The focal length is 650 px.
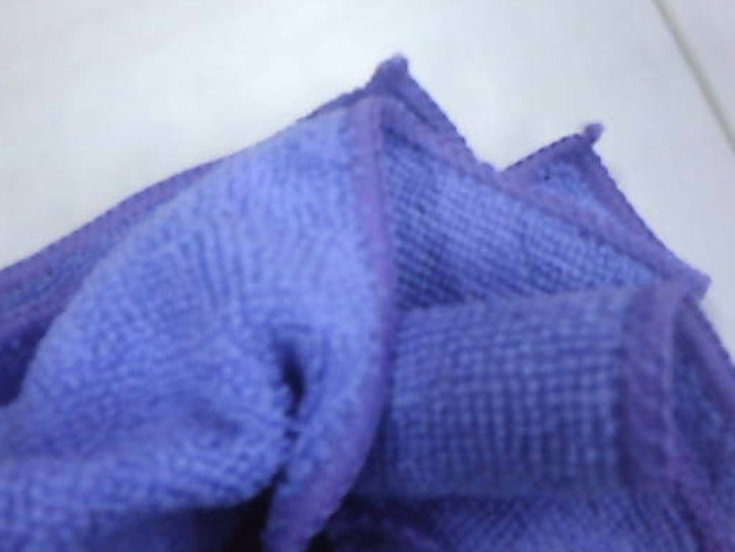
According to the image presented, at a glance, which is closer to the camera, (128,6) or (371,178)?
(371,178)

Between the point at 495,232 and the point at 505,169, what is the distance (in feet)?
0.110

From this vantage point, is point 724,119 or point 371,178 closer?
point 371,178

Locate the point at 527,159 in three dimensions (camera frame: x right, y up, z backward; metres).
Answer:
(0.032, 0.023, -0.131)

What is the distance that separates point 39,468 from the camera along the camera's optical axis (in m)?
0.061

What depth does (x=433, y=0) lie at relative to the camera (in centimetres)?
14.5

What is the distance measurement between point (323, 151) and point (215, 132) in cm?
5.1

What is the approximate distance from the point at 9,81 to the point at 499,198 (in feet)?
0.317

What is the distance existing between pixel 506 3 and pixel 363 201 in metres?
0.091

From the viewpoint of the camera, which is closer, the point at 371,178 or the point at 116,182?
the point at 371,178

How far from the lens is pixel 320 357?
0.233 ft

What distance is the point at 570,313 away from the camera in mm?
69

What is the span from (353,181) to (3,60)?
0.289ft

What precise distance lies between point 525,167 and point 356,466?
0.261 feet

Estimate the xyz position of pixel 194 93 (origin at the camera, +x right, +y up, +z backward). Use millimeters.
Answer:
(-35, 37, -129)

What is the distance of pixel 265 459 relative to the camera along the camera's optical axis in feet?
0.222

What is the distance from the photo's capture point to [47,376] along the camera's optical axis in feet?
0.234

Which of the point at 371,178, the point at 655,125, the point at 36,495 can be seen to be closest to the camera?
the point at 36,495

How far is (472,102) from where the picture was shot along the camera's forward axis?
13.7 centimetres

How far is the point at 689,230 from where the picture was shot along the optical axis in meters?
0.133

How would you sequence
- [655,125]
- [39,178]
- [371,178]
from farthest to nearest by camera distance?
[655,125]
[39,178]
[371,178]

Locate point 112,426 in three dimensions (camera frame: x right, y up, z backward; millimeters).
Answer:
(-27, -16, -70)

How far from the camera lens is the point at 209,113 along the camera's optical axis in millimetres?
128
